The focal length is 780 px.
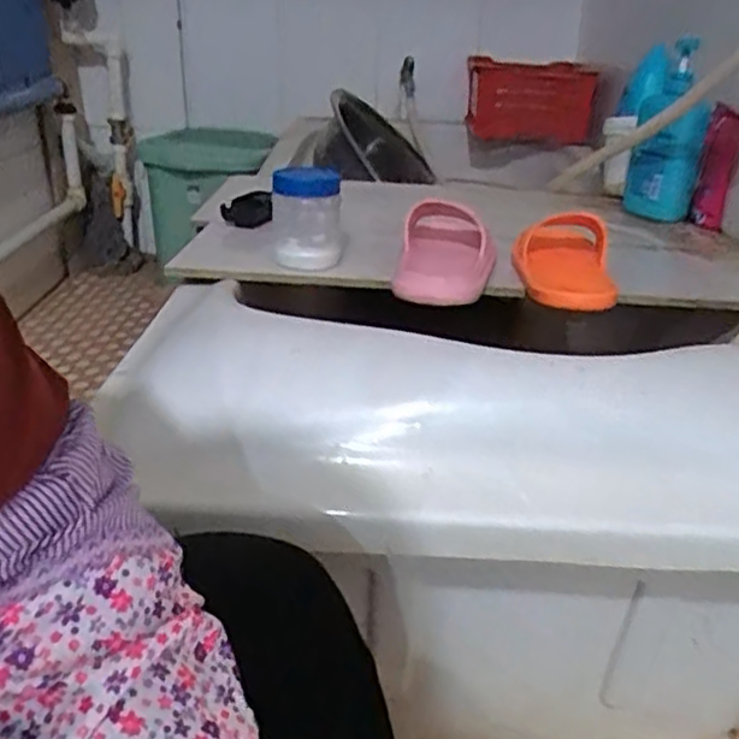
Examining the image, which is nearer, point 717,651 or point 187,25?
point 717,651

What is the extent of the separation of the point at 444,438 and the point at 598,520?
0.110 m

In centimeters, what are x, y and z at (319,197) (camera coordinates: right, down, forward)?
(-5.0, -17.1, 77.2)

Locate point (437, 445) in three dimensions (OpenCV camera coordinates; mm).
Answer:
(45, 51, 517)

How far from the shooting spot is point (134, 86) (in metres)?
1.751

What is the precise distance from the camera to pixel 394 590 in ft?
2.023

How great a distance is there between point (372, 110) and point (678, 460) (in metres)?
1.429

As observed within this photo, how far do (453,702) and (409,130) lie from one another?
4.504 ft

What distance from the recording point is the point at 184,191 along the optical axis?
1.718 metres

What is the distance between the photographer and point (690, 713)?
692mm

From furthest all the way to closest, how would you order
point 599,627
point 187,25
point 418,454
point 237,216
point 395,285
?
point 187,25 > point 237,216 > point 395,285 > point 599,627 > point 418,454

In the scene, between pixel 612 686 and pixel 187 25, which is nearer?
pixel 612 686

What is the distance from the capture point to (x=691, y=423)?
1.671ft

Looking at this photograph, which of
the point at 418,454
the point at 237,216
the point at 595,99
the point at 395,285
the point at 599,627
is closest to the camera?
the point at 418,454

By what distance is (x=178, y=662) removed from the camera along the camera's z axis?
28.9 centimetres

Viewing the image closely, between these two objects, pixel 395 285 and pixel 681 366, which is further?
pixel 395 285

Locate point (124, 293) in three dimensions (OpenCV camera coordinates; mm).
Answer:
(-586, -183, 1857)

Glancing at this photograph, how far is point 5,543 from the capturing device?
27.0cm

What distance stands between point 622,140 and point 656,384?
0.720m

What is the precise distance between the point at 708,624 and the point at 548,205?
2.445 feet

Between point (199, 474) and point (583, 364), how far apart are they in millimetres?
276

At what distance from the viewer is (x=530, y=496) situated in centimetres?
49.8

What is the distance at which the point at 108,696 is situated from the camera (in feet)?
0.836
